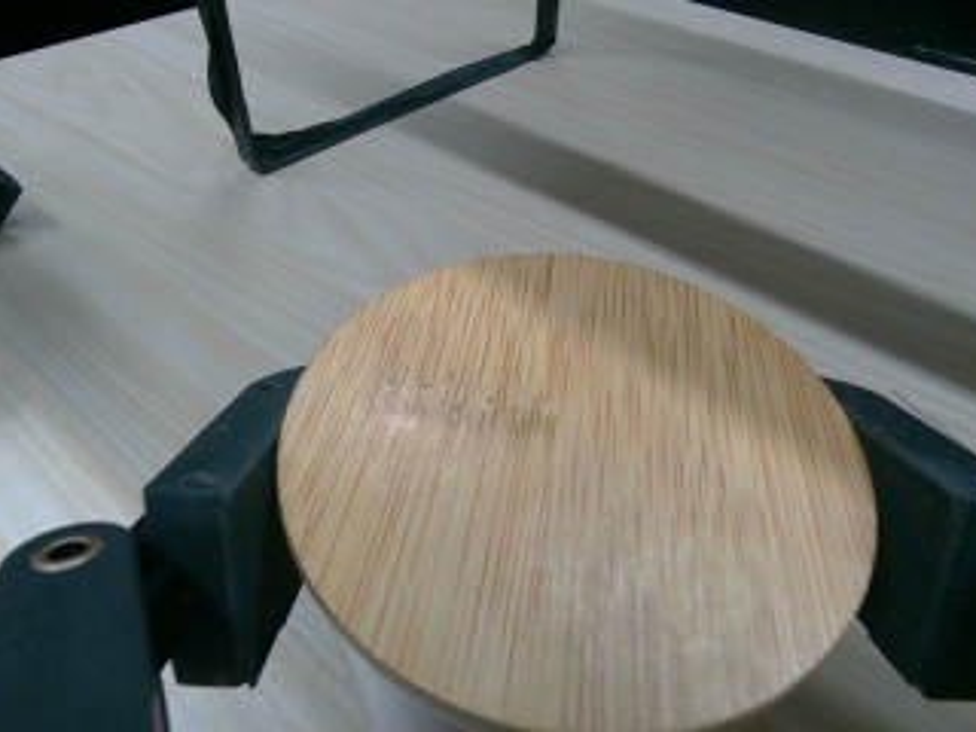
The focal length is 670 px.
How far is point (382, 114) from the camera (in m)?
0.315
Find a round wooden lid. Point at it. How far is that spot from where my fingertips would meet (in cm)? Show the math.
Where the fingertips would meet: at (545, 404), depth ≈ 11.2 cm
Round wooden lid: at (577, 498), depth ≈ 7.0 cm
Forward = object depth − fingertip depth = 7.0 − 11.2 = -4.2 cm
Right of the fingertips ≈ 0.0 cm
Down from the fingertips ≈ 0.8 cm
Straight-line distance = √(forward² + right² + down²) = √((-4.2)² + 0.0² + 0.8²) = 4.3 cm
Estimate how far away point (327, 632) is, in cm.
14.2
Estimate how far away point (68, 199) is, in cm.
26.1
